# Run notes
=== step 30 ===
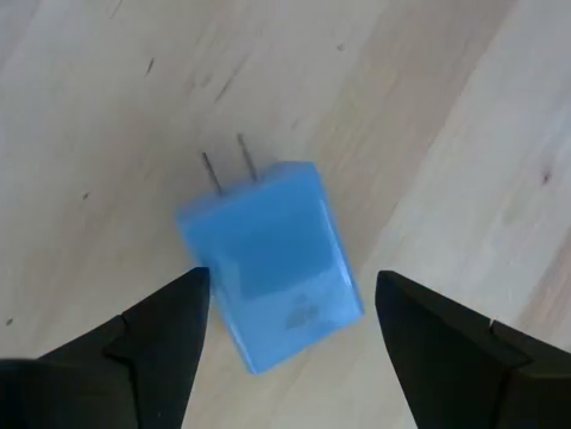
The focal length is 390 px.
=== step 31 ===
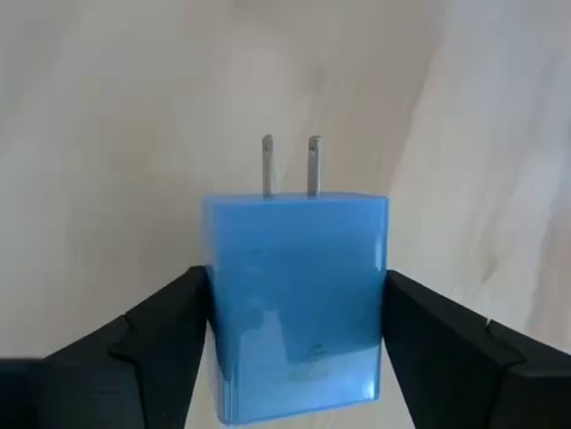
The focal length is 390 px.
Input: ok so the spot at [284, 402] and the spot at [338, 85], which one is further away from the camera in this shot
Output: The spot at [338, 85]
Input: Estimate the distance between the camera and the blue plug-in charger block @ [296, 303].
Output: 9.4 cm
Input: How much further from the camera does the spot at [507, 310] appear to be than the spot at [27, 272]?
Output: 7.4 cm
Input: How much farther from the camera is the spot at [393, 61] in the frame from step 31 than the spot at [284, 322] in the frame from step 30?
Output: 5.1 cm
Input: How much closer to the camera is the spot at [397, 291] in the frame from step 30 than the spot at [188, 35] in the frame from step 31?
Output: 4.5 cm
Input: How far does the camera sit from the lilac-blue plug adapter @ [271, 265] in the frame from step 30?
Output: 11.6 cm
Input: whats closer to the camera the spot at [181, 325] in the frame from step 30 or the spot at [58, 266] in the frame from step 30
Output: The spot at [181, 325] in the frame from step 30
